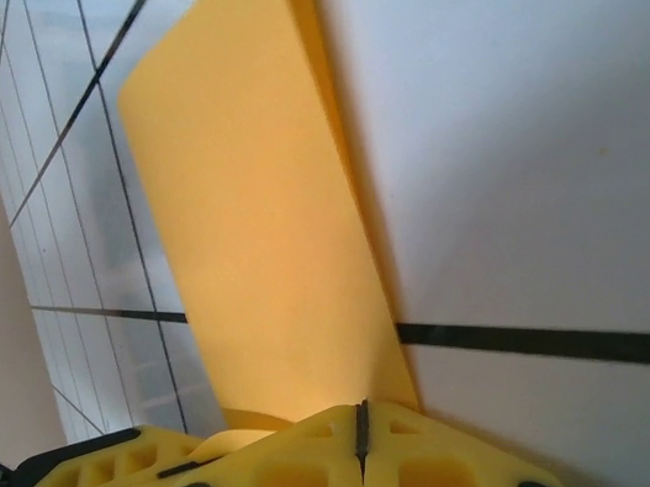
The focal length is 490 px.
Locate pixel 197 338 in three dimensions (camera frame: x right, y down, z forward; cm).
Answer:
(-4.3, 3.2, 16.8)

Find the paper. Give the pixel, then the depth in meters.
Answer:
(253,221), 0.118 meters

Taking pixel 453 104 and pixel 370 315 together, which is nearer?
pixel 453 104

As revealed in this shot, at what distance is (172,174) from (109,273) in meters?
0.129

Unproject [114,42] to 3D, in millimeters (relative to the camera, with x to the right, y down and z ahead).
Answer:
(-75, -71, 177)

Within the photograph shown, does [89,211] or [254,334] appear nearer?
[254,334]

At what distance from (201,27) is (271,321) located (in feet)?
0.234

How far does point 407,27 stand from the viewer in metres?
0.073

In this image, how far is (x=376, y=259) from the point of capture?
89mm

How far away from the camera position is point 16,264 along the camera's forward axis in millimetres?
642

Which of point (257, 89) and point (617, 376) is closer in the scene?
point (617, 376)

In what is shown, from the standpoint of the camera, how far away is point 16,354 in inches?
24.93

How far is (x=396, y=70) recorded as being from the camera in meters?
0.077

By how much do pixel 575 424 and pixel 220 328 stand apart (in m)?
0.108

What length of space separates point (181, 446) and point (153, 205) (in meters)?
0.082

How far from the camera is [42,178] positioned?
13.99 inches

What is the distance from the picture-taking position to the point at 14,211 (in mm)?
539

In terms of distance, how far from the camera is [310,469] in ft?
0.231
